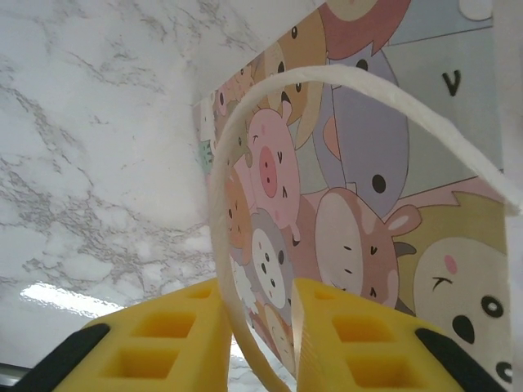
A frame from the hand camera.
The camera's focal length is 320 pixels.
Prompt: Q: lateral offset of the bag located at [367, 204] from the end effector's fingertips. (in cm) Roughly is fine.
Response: For the bag located at [367, 204]: 3 cm to the right.

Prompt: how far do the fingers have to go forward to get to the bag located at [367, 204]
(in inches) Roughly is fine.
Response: The bag located at [367, 204]: 1 in.

